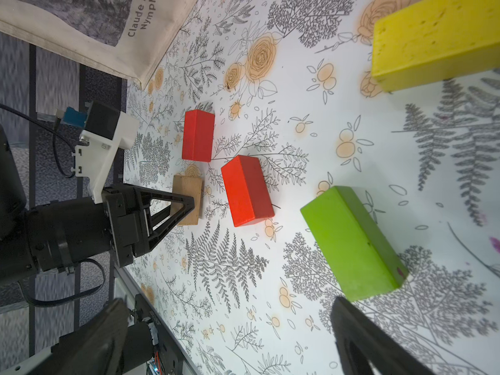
Prompt: How far must the end effector move forward until its tips are level with the red wooden block at (x=249, y=199)?
(a) 10cm
(b) 19cm
(c) 36cm
Response: a

Prompt: How far does the green block at (x=367, y=267) sit from the gripper fingertips?
(a) 1cm
(b) 2cm
(c) 8cm
(d) 4cm
Response: c

Prompt: Lateral shift needed to align the end effector with the red wooden block at (x=249, y=199)? A rough figure will do.
Response: Right 2cm.

Prompt: Report the horizontal and vertical correction that brings the gripper in line with the yellow block at (x=440, y=39).
(a) right 10cm, then up 10cm
(b) left 10cm, then down 10cm
(c) left 10cm, then up 10cm
(d) right 10cm, then down 10cm
Response: a

Prompt: Is the gripper going to be short of the yellow block at (x=440, y=39) even after moving 3cm in the direction it points?
(a) No
(b) Yes
Response: b

